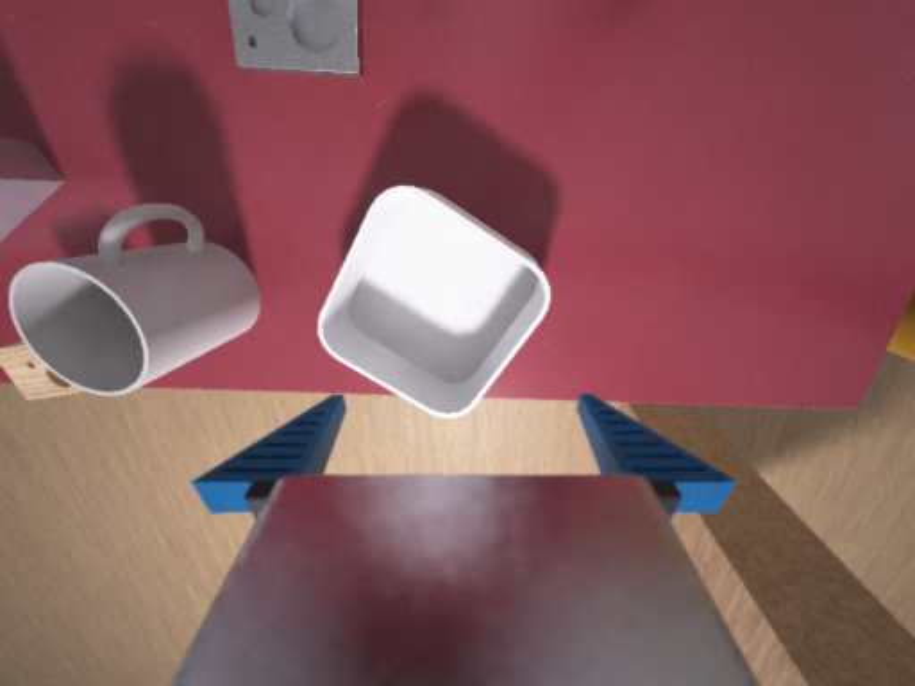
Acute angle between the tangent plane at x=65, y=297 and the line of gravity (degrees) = 0
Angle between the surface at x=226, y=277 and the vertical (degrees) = 0
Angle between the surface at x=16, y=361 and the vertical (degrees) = 90
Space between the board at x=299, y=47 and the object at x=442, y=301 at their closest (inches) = 3
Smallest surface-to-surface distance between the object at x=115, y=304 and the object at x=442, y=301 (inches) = 3
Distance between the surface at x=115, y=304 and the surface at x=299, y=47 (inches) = 9
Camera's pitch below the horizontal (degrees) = 67
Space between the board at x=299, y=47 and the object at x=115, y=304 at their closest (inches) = 4
